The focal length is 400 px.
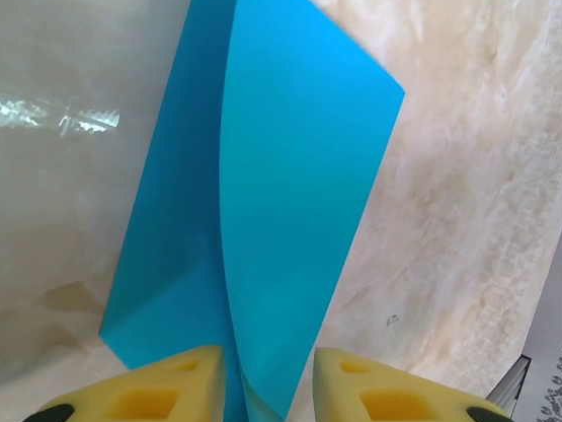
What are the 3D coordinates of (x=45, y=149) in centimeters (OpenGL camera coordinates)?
(-4.8, 1.2, -7.9)

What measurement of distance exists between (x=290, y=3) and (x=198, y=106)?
0.041 m

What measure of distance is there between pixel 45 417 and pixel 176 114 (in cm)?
6.7

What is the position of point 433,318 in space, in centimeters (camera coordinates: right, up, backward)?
(10.4, -7.2, -27.1)

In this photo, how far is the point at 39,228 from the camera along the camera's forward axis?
82 millimetres

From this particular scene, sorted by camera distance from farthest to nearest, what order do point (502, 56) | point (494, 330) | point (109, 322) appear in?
1. point (494, 330)
2. point (502, 56)
3. point (109, 322)

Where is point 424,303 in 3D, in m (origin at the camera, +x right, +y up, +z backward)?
(0.090, -0.058, -0.251)

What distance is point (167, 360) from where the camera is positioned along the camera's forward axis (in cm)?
8.0

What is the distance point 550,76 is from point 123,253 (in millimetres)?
340

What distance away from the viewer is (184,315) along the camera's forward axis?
0.111 meters

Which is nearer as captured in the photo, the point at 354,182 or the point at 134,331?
the point at 134,331

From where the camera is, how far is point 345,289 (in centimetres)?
17.8

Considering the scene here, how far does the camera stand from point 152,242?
9.9cm

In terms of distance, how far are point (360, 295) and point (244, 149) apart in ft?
0.353

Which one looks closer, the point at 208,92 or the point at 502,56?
the point at 208,92

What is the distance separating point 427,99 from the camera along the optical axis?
0.602 feet

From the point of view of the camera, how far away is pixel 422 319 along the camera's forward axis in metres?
0.257

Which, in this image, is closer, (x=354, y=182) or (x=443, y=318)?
(x=354, y=182)

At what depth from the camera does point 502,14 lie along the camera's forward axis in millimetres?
215

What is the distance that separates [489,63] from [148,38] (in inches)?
7.88

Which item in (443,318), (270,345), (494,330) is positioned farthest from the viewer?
(494,330)

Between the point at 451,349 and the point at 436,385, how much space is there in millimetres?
285

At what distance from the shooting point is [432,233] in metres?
0.230
